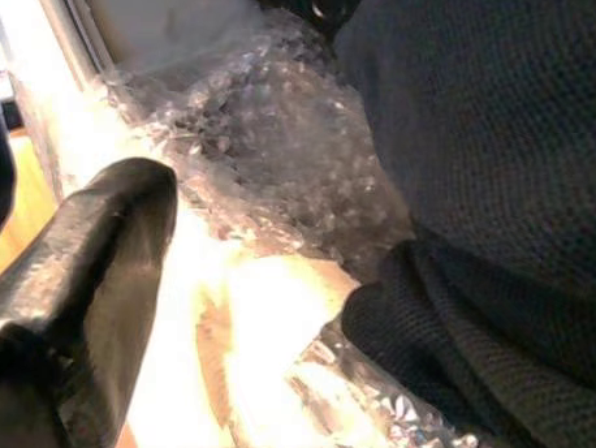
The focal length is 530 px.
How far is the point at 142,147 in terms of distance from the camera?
148 mm

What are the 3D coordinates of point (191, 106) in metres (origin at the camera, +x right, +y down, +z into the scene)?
(-0.033, -0.036, 0.159)

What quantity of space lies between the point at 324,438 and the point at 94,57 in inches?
5.99

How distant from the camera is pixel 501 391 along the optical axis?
3.05 inches

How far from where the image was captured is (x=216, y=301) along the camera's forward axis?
0.416 feet

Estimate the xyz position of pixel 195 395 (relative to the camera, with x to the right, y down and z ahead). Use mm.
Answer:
(-23, 38, 121)

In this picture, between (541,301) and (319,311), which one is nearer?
(541,301)

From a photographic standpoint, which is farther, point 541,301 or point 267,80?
point 267,80

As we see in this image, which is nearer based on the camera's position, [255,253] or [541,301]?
[541,301]

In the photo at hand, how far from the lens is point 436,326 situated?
0.296 feet

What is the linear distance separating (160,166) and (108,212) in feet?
0.094

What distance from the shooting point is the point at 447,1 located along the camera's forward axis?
71 mm

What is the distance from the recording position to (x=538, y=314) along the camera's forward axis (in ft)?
0.232

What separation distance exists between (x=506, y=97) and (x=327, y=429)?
6.7cm

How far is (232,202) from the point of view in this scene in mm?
137

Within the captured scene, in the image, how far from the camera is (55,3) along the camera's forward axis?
0.189 metres
